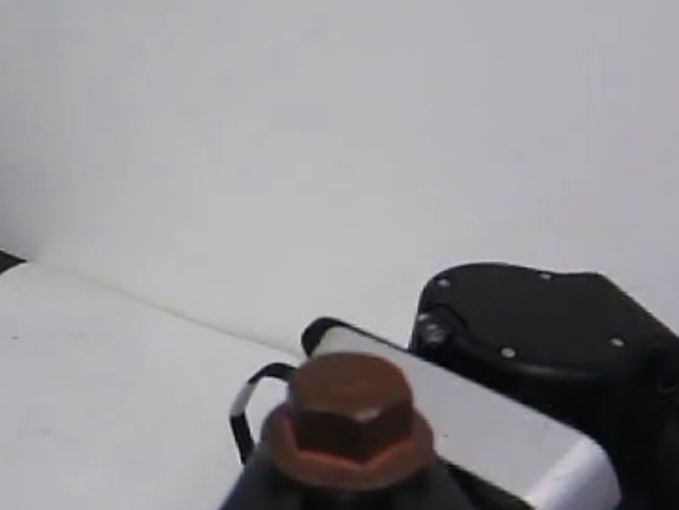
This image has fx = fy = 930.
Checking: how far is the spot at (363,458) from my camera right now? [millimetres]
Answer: Looks like 98mm.
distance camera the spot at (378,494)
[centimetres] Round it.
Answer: I'd estimate 10cm.
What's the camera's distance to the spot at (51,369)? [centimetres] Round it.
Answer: It's 71cm away.
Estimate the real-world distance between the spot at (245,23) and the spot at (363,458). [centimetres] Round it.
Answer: Somewhere around 62cm.
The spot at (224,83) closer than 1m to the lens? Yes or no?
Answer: yes
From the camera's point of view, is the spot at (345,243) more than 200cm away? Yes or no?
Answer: no
